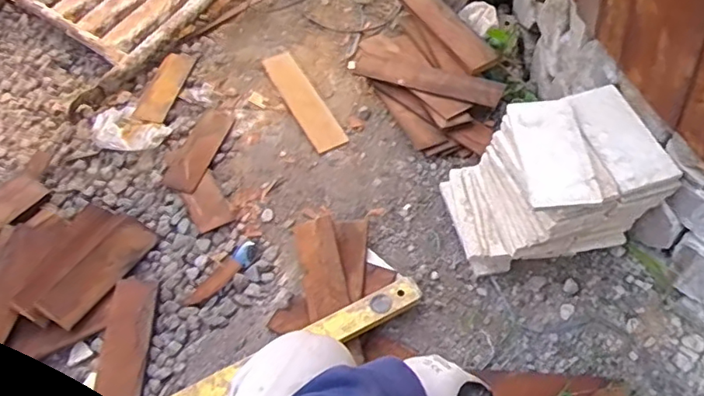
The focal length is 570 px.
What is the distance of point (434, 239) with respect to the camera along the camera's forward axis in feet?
3.70

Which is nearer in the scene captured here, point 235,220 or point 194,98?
point 235,220

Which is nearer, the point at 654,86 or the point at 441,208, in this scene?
the point at 654,86

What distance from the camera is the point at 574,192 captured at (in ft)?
2.75

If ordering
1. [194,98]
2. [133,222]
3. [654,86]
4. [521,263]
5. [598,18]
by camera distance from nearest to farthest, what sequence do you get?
[654,86] → [598,18] → [521,263] → [133,222] → [194,98]

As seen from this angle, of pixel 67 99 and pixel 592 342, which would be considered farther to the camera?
pixel 67 99

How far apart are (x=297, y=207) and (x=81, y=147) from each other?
583 mm

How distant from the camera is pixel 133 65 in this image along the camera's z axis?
1.52 metres

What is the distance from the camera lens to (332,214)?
1.21 m

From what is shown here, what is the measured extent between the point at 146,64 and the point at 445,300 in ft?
3.38

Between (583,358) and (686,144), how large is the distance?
0.39 meters

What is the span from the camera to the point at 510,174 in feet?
3.15

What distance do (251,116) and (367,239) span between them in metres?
0.48

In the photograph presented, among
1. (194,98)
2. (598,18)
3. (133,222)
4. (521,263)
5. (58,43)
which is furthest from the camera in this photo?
(58,43)

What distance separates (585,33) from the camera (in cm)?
105.9

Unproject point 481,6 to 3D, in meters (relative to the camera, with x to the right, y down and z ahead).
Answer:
(0.323, -0.478, 1.429)

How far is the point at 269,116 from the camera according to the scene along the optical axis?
1.40 meters

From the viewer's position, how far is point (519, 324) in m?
1.02

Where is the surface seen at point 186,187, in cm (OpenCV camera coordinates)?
(-37.3, -2.4, 128.6)

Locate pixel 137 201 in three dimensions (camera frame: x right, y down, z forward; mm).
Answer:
(-480, 8, 1283)

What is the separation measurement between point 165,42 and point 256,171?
524 mm

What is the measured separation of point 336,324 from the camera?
98.2 cm

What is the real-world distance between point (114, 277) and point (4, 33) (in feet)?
3.62
